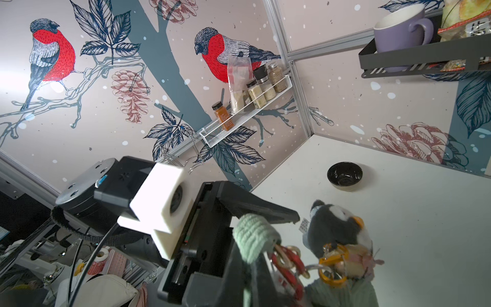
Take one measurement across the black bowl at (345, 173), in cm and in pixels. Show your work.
Actual size: about 8.7 cm
Opposite edges: (344, 162), (344, 186)
Size in pixels = 186 - 162 = 24 px
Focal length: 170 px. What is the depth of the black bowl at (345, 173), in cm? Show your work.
Distance from the camera = focal length * actual size / size in pixels = 170 * 8.7 / 24 = 61.6 cm
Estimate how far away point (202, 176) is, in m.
0.812
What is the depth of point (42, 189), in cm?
53.4
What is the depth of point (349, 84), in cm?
69.7
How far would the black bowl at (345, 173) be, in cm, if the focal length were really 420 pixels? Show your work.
Distance from the camera = focal length * actual size / size in pixels = 420 * 8.7 / 24 = 152.2 cm
